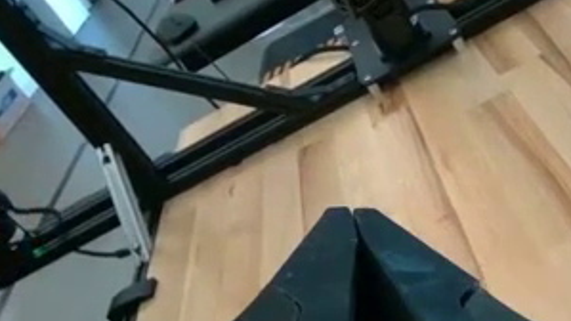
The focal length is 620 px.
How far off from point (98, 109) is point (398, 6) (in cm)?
36.9

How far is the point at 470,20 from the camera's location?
0.697m

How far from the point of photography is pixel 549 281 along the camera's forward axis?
40.6cm

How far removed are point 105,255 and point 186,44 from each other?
16.04 inches

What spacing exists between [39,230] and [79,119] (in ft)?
0.747

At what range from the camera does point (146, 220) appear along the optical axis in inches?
30.13

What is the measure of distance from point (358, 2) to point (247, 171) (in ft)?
0.769

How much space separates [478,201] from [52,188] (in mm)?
3144

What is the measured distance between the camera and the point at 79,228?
84.6 cm

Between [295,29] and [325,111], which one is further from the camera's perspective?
[295,29]

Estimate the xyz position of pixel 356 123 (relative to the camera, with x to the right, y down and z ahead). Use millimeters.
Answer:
(79, -42, 694)

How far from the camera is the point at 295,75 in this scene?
2.841 ft

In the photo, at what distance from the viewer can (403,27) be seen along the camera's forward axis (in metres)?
0.697

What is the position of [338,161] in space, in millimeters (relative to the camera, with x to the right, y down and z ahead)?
(56, 0, 650)

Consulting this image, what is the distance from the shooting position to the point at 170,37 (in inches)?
42.64

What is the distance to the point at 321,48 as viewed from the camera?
872 millimetres

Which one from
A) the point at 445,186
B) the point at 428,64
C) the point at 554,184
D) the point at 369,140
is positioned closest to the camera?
the point at 554,184

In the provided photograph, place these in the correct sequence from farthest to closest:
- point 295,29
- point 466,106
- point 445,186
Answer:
1. point 295,29
2. point 466,106
3. point 445,186

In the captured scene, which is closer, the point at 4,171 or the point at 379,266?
the point at 379,266

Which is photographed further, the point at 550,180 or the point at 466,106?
the point at 466,106

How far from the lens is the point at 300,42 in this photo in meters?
0.961

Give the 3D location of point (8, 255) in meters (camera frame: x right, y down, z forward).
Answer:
(-0.373, 0.127, 0.854)

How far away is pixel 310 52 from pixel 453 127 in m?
0.344
